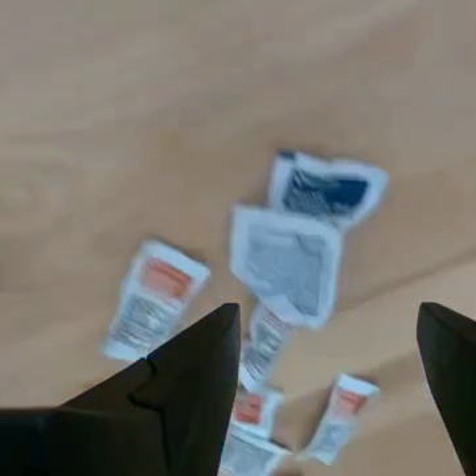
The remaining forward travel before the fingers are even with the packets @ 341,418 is 0.090 m.
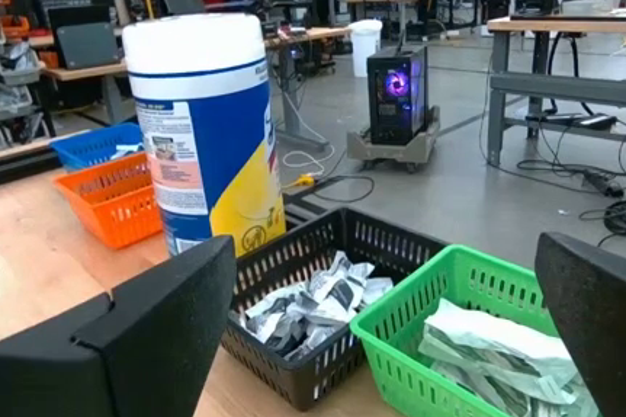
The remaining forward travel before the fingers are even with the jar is 0.243 m.
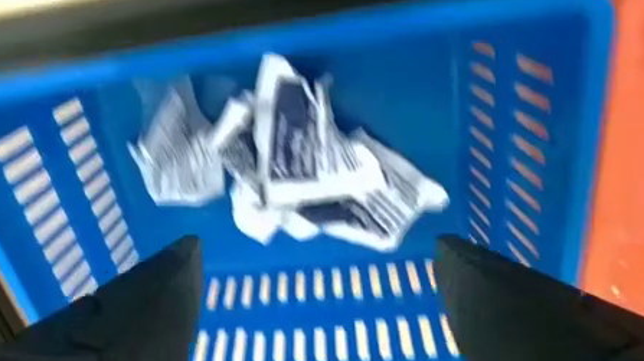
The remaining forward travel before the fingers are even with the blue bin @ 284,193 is 0.048 m.
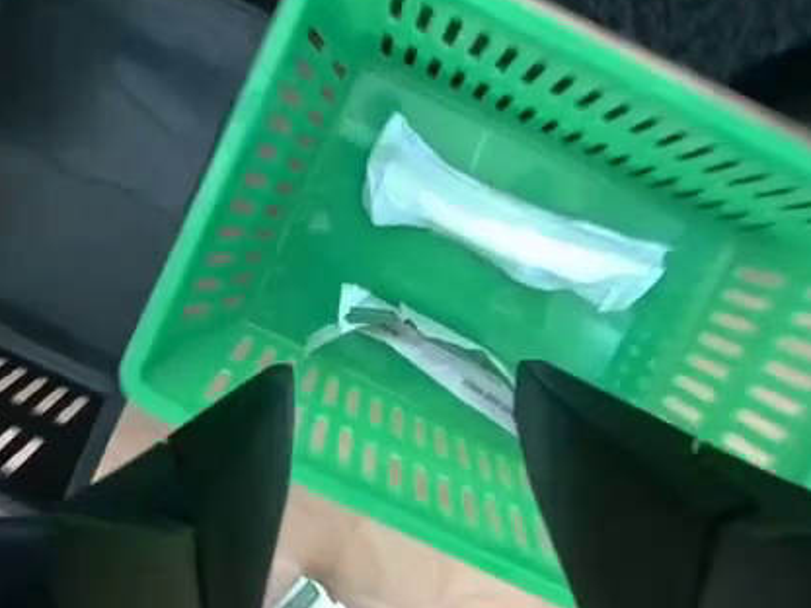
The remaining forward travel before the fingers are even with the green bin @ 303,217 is 0.084 m.
